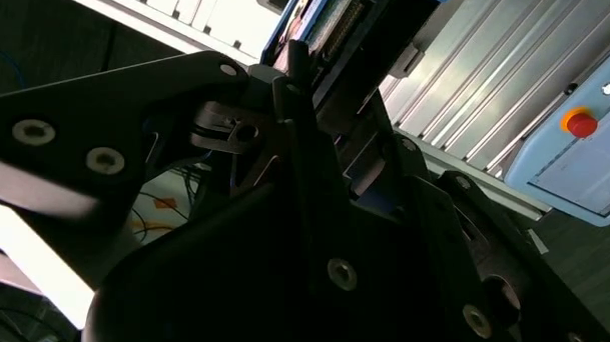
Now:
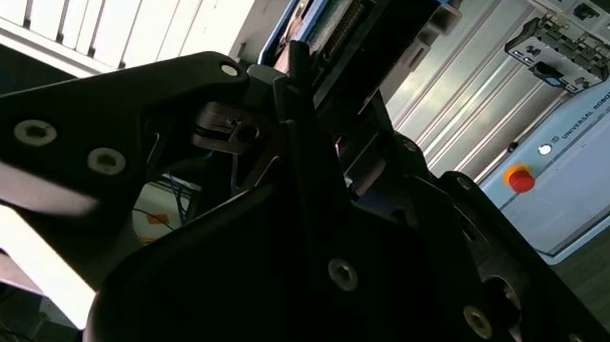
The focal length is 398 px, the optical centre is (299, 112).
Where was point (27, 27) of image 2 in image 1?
out of view
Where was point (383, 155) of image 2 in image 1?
on the gripper
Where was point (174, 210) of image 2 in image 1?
[183, 194]
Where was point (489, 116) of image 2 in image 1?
[544, 55]
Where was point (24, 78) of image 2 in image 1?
[29, 56]
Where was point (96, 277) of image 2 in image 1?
on the gripper
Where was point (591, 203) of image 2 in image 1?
out of view
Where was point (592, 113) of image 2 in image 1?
out of view
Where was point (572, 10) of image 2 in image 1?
out of view
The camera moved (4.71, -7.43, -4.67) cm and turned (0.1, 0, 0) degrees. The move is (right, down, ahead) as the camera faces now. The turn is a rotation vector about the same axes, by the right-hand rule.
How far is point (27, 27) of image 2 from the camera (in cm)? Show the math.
Same point in image 1: out of view, so can't triangulate
Depth ≈ 48.5 cm
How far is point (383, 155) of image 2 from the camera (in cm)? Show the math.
Same point in image 1: it moves with the camera, so can't triangulate
Depth ≈ 12.5 cm
